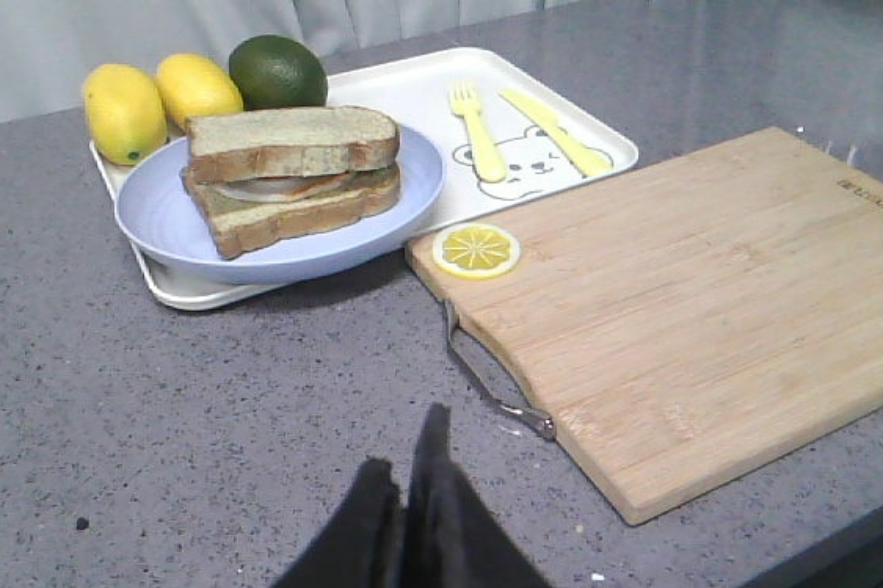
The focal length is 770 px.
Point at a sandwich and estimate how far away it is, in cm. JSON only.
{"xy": [272, 176], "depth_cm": 49.7}
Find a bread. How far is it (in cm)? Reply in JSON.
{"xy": [303, 141], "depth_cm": 48.7}
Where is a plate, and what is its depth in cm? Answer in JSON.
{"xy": [157, 215], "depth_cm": 54.2}
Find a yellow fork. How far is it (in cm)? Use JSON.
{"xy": [465, 101], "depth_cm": 67.7}
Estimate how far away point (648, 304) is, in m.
0.45
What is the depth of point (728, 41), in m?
0.79
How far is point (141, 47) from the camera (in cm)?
70.3
